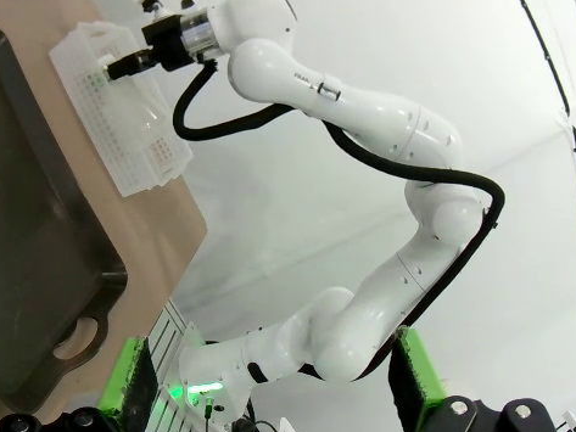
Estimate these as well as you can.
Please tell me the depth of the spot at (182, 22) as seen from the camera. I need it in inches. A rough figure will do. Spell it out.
twenty-six inches
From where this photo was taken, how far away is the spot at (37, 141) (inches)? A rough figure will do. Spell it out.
nineteen inches
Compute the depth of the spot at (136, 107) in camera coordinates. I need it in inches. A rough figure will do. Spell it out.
twenty-nine inches
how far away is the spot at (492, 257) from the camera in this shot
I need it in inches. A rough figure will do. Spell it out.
sixty-seven inches
